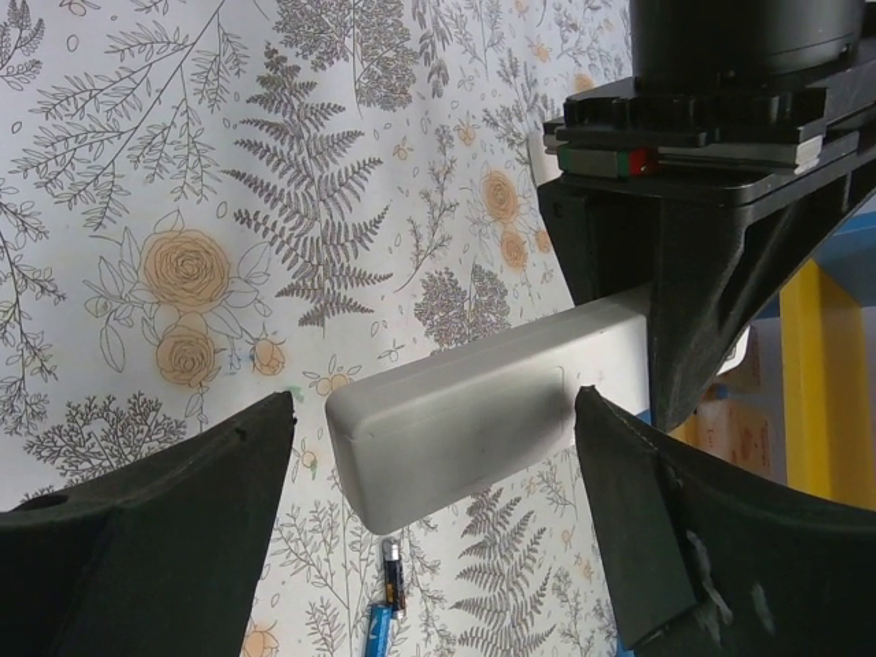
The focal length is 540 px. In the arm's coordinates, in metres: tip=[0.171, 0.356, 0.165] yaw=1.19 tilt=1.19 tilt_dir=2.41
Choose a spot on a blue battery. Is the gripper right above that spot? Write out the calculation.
Blue battery: at (381, 612)
Where the gripper would land: (433, 403)
Error right in the picture ≈ 0.087 m, ignoring height (the point only appears left of the landing spot because of the viewpoint)
Error up in the picture ≈ -0.104 m
Picture right, in the arm's axes = (cos(yaw), sin(yaw)) = (cos(1.19), sin(1.19)) = (0.372, 0.928)
Picture up, in the arm's axes = (-sin(yaw), cos(yaw)) = (-0.928, 0.372)
Move = error right × picture right + error up × picture up = 0.087 × (0.372, 0.928) + (-0.104) × (-0.928, 0.372) = (0.129, 0.042) m
Target = tip + move = (0.171, 0.356) + (0.129, 0.042) = (0.300, 0.398) m
Length of the move = √(0.129² + 0.042²) = 0.136 m
Lined up (within 0.02 m)? 0.136 ≥ 0.02, so no
